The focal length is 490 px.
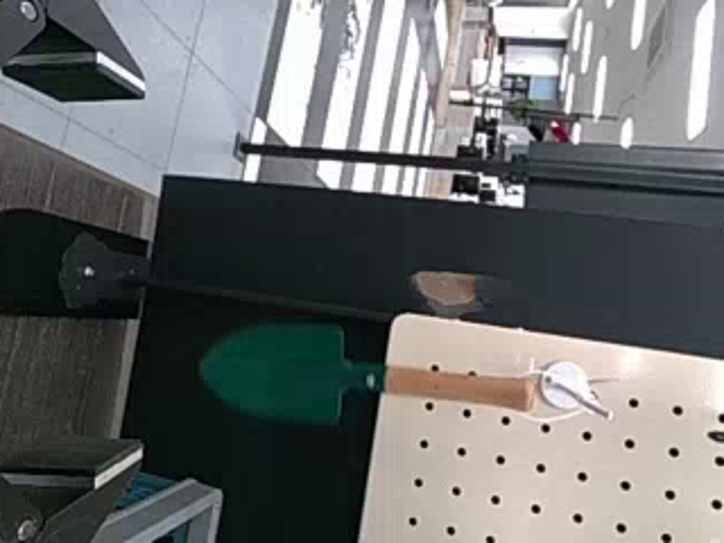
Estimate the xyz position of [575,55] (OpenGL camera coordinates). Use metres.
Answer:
(1.895, 1.920, -4.251)

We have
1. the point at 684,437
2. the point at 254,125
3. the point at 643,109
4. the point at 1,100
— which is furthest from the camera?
the point at 643,109

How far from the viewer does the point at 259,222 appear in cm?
48.5

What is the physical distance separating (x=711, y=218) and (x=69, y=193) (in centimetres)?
175.1

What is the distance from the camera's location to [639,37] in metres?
3.849

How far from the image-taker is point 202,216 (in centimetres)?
50.2

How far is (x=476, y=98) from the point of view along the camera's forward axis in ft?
14.672

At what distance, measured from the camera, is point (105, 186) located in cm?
43.2

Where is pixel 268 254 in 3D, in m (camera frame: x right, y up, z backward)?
(-0.090, 0.017, -0.477)

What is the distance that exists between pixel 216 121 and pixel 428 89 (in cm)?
269.1

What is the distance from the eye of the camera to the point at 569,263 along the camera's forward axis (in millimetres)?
407

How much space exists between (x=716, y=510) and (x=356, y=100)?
8.885 feet

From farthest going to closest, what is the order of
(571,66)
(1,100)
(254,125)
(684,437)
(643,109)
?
(571,66)
(643,109)
(254,125)
(1,100)
(684,437)

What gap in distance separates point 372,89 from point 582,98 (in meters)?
2.265

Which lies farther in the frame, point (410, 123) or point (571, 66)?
point (571, 66)

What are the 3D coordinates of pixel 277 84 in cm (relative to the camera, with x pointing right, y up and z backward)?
(-34.0, 75.3, -197.5)

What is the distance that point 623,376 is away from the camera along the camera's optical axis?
355 mm

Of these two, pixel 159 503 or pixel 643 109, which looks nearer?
pixel 159 503

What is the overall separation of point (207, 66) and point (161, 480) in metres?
1.592

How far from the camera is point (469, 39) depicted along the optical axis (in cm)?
464.8

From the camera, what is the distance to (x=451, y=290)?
412mm

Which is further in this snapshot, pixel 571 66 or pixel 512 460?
pixel 571 66

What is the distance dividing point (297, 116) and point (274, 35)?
33.6 centimetres
